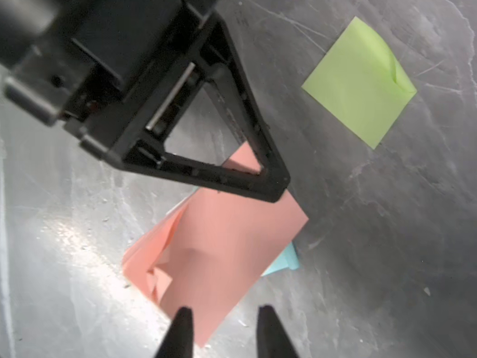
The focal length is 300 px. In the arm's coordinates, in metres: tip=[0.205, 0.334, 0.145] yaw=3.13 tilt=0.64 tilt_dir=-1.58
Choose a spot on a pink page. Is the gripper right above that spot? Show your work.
Pink page: pixel (198, 261)
Where the gripper would land: (217, 289)
Gap right in the image: about -0.009 m
Gap up in the image: about 0.012 m
Image right, in the arm's axes = (cos(yaw), sin(yaw)) = (cos(3.13), sin(3.13)) = (-1.000, 0.012)
Image up, in the arm's axes = (-sin(yaw), cos(yaw)) = (-0.012, -1.000)
Move = gap right * image right + gap up * image up = -0.009 * (-1.000, 0.012) + 0.012 * (-0.012, -1.000) = (0.009, -0.012) m
New position = tip + move = (0.205, 0.334) + (0.009, -0.012) = (0.214, 0.322) m
Length of the move = sqrt(0.009^2 + (-0.012)^2) = 0.015 m
Lined up (within 0.02 m)? 0.015 < 0.02, so yes
